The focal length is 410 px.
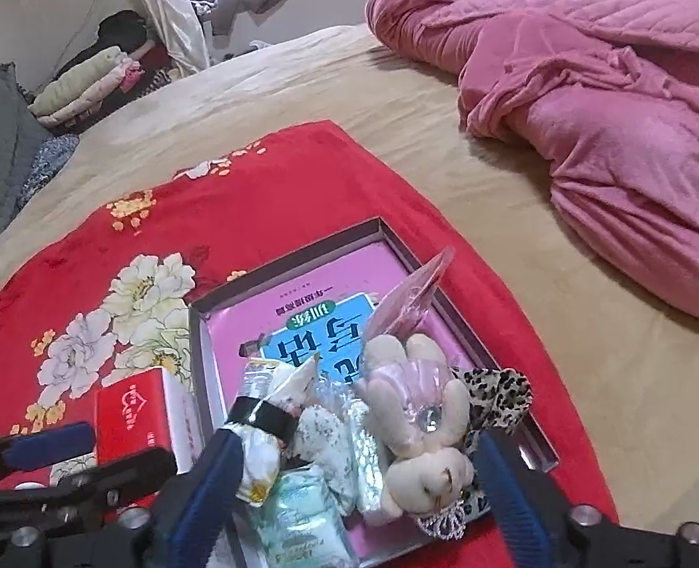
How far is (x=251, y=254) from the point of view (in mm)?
495

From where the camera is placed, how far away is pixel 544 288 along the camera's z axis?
0.36m

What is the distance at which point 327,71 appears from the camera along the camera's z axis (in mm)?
1021

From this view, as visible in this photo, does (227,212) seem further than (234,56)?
No

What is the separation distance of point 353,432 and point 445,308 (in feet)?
0.48

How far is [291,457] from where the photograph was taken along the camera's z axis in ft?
0.82

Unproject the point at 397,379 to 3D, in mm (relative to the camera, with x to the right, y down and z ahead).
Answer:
(26, 51, 213)

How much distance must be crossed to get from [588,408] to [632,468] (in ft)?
0.20

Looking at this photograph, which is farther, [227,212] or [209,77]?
[209,77]

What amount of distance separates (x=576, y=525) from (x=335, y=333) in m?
0.31

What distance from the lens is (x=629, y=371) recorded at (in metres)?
0.28

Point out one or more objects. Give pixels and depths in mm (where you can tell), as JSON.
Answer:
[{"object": "shallow grey box", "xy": [240, 305], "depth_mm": 425}, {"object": "black band", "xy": [267, 417]}, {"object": "crumpled pink quilt", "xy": [666, 127], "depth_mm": 292}, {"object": "red flowered blanket", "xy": [300, 180], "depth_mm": 584}, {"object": "red tissue box", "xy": [134, 413], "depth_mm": 261}, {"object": "beige plush bear", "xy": [420, 427], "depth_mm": 208}]

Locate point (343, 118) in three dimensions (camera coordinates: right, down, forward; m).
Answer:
(-0.013, -0.321, 0.745)

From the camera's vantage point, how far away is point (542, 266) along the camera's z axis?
14.91 inches

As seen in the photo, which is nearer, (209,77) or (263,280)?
(263,280)

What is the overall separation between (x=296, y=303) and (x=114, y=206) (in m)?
0.47

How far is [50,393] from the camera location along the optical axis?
41.5cm

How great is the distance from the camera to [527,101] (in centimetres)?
43.0
